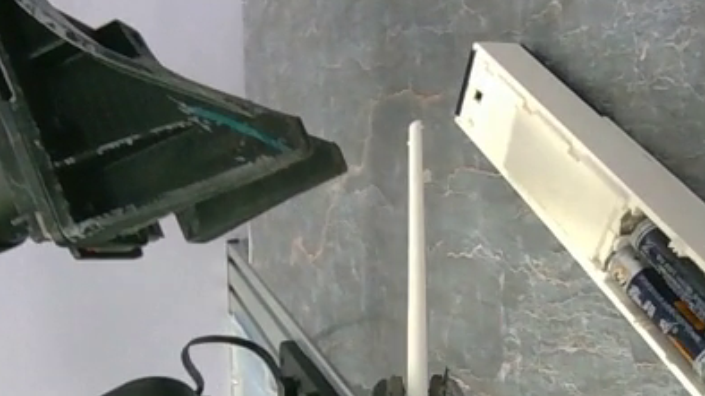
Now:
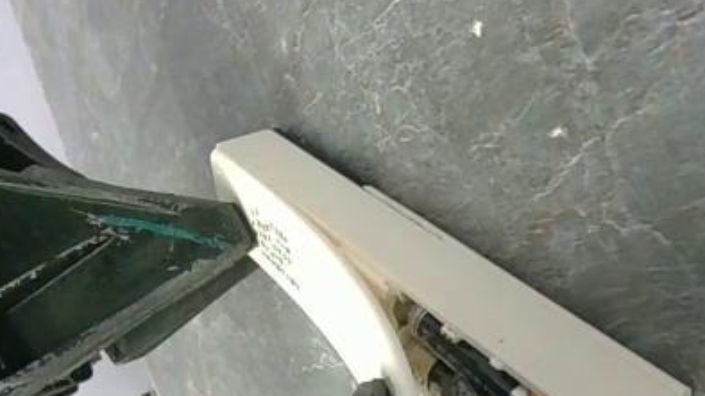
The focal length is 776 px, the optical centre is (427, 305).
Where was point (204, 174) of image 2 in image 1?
[413, 59]
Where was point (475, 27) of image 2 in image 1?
out of view
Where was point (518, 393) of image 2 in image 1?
out of view
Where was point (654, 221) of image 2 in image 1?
out of view
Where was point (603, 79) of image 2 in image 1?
out of view
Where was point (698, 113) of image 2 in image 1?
out of view
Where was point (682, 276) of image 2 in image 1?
out of view
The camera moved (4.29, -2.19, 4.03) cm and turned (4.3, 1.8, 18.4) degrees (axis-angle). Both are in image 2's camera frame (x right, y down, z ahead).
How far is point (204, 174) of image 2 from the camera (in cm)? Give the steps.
In image 1: (413, 59)
Lens distortion: small
Without the rotation = (413, 59) rotated by (-4.3, -1.8, -18.4) degrees = (323, 141)
Disparity in x = 323 - 204 = 119 px
Pixels from centre = 323 - 427 = -104 px
Depth = (focal length * move right - pixels from centre * move ahead) / disparity = (776 * 4.29 - (-104) * 4.03) / 119 = (3329.04 - (-419.12)) / 119 = 3748.16 / 119 = 31.5 cm
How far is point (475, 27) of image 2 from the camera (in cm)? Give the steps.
In image 1: out of view, so can't triangulate
Estimated depth: about 14.5 cm
